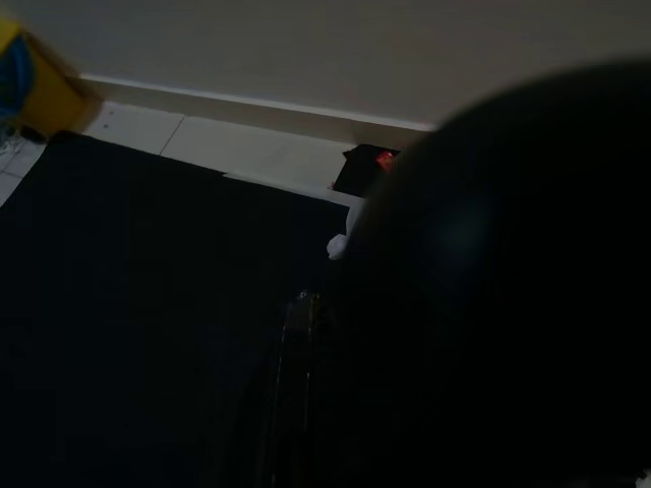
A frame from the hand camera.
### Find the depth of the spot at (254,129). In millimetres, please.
That's 988 millimetres.

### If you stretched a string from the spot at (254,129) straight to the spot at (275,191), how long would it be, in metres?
About 0.194 metres apart.

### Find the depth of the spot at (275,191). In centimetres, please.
It's about 89.7 centimetres away.

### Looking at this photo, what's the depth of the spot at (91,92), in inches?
45.2 inches.

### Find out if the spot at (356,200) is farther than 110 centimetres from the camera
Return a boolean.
False

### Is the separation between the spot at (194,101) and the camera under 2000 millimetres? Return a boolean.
True

